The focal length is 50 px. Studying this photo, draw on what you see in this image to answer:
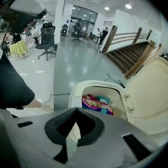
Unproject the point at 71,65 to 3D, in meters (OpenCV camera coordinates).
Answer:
(-0.235, -0.366, 0.909)

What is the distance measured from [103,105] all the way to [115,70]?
1.502 metres

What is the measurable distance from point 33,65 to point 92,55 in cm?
191.9

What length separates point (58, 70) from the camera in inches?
28.59

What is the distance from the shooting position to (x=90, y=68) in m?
1.027

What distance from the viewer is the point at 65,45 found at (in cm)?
161.0

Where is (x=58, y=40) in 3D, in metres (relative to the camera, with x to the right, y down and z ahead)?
(-1.156, -2.158, 1.706)

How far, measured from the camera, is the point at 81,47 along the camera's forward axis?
1.767 metres

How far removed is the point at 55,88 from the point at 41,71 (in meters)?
0.917

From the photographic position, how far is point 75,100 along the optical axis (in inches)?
5.57

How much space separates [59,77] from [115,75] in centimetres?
133.8

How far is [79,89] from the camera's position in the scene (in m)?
0.165

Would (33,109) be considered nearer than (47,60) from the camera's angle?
Yes

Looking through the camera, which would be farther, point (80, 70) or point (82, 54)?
point (82, 54)

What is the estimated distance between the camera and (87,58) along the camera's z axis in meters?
1.267

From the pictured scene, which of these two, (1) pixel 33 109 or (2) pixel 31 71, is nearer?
(1) pixel 33 109

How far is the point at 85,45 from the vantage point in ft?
7.646

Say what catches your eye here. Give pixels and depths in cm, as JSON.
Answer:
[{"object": "pink wrapper", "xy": [94, 102], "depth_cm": 27.6}]
